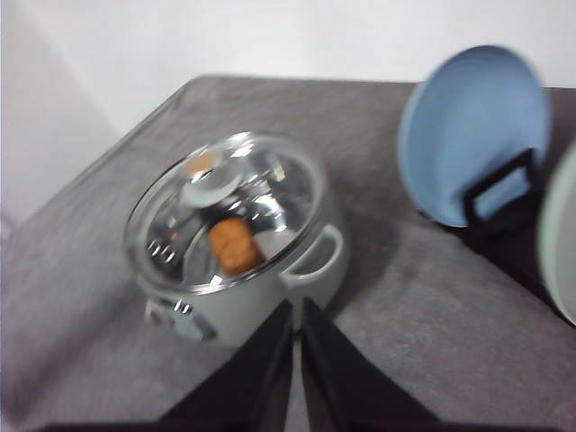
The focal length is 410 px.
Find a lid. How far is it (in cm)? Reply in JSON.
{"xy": [261, 179], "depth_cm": 53.4}
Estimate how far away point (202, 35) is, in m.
0.973
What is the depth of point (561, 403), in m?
0.353
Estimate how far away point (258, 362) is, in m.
0.077
